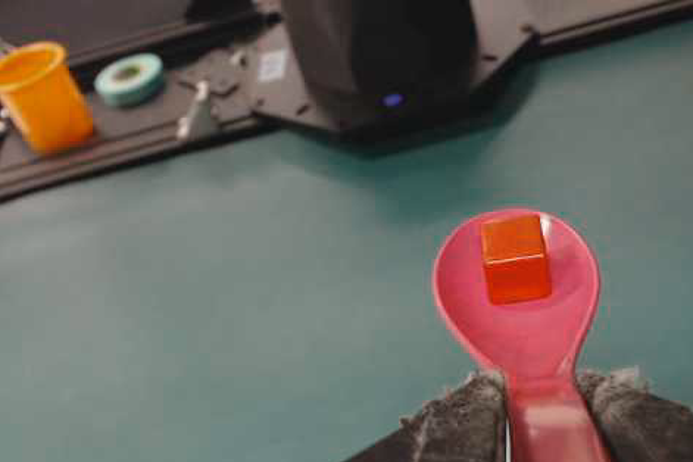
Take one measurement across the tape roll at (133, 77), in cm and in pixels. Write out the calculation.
True size ~ 5.2 cm
Edges: (95, 91), (164, 72)
Size in pixels = sqrt((164 - 95)**2 + (91 - 72)**2) = 72 px
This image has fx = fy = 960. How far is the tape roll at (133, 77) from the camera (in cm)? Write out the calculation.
Distance = focal length * true size / size in pixels = 960 * 5.2 / 72 = 69.3 cm
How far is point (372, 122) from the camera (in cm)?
58.0
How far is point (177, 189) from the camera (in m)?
0.610
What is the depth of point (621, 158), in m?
0.541
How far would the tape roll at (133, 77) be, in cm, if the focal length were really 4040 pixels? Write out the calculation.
Distance = focal length * true size / size in pixels = 4040 * 5.2 / 72 = 291.8 cm
